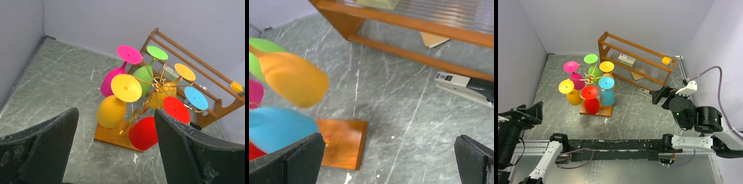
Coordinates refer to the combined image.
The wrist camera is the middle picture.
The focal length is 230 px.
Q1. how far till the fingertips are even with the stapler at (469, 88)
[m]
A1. 0.247 m or so.

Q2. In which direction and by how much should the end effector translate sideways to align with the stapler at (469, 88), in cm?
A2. Best guess: 14.8 cm to the right.

